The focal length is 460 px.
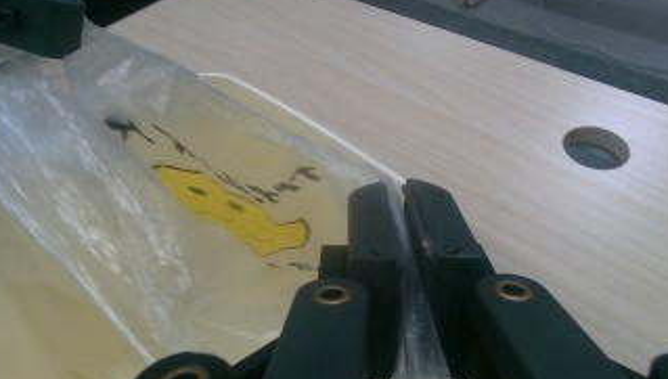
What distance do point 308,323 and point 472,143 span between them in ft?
1.101

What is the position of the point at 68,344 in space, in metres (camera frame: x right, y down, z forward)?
(-0.167, 0.098, 0.293)

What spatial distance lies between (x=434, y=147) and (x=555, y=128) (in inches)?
4.11

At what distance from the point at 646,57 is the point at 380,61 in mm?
1380

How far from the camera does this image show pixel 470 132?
38.2 cm

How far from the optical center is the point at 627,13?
1.586 metres

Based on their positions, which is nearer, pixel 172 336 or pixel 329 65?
pixel 172 336

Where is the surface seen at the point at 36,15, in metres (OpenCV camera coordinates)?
(-0.110, -0.065, 0.172)

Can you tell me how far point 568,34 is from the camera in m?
1.533

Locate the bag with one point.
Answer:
(86, 164)

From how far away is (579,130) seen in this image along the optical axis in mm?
372

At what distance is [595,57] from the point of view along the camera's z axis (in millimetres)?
1438

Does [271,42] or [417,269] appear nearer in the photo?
[417,269]

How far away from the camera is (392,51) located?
0.473 meters

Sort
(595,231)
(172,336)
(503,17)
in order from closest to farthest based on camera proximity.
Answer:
(172,336) → (595,231) → (503,17)

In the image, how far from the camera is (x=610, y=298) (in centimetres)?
27.4

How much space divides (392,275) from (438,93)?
371mm

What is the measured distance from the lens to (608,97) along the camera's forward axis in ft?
1.290
